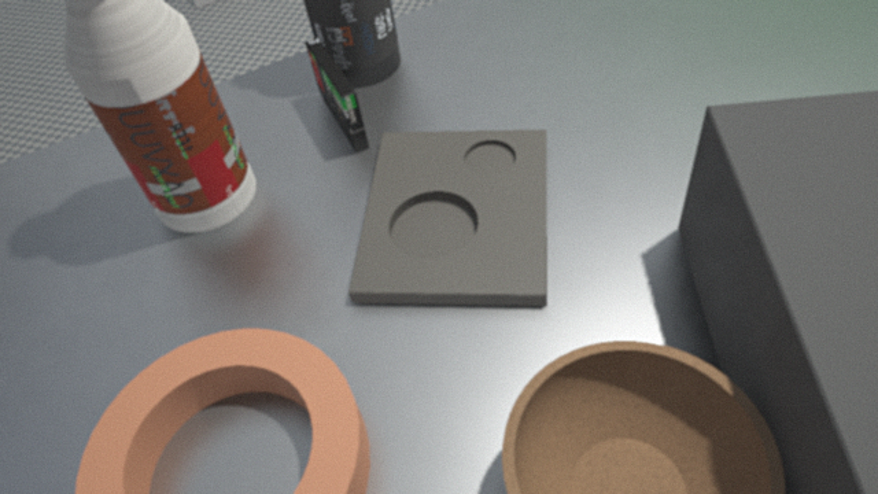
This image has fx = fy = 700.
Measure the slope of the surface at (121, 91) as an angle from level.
~90°
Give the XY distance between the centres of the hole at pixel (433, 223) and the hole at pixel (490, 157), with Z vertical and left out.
~5.6 centimetres
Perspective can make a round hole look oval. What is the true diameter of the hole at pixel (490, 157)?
~2.9 centimetres
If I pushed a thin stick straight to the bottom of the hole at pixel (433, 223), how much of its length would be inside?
~0.7 centimetres
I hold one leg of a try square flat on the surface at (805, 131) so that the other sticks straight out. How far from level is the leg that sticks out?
~90°
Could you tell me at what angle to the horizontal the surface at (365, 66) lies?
~89°
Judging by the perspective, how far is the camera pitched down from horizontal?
~50°
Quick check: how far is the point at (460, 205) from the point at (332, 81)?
~10.1 centimetres
